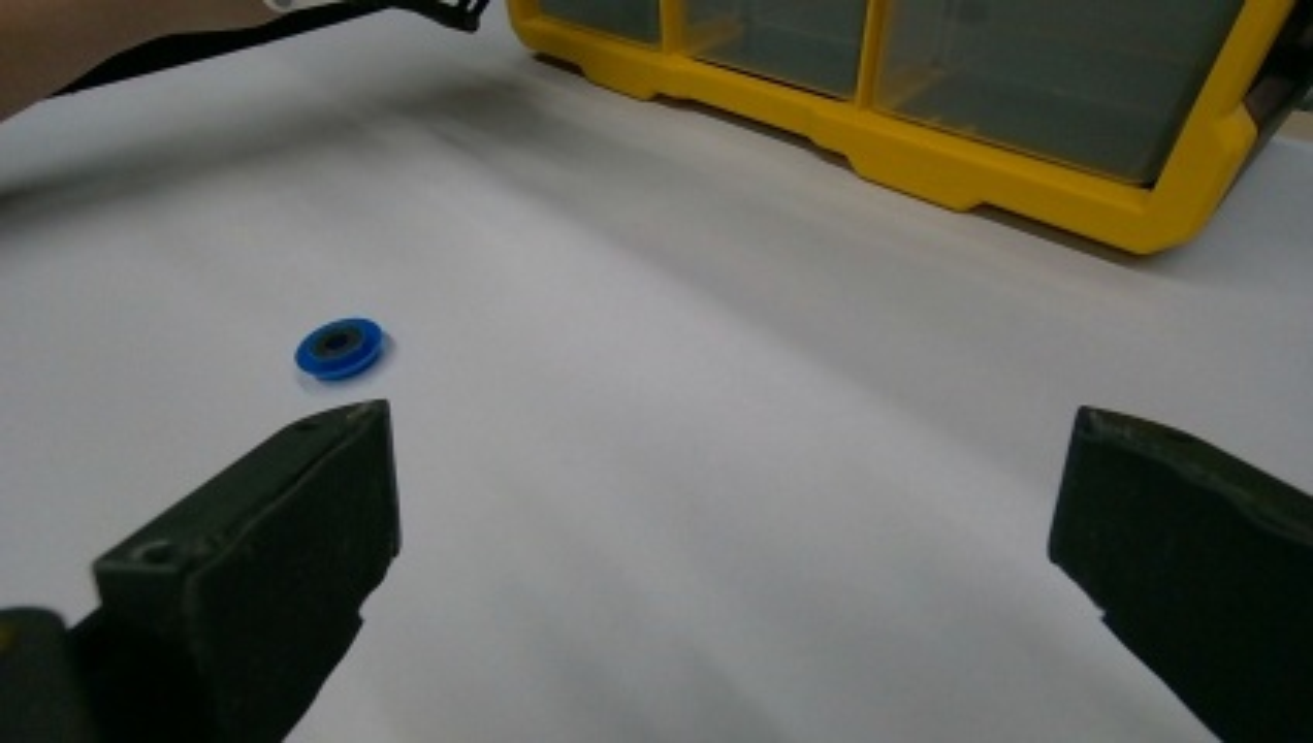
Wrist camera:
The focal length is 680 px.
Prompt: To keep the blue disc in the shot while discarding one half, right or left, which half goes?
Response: Right

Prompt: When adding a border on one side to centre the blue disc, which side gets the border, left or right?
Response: Left

